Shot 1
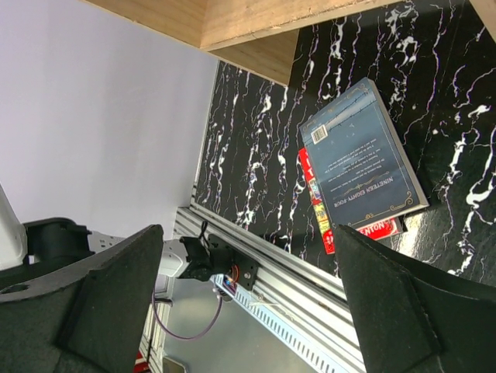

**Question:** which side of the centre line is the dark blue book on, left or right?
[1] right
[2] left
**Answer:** [1]

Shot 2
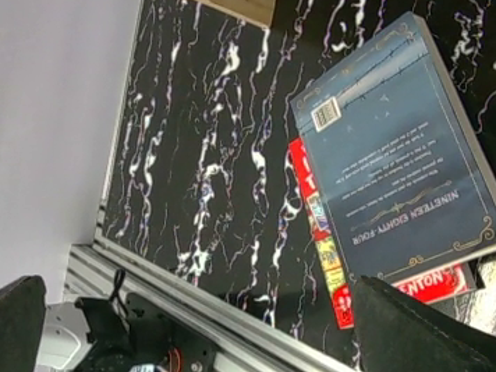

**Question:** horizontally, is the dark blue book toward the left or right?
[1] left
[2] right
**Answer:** [2]

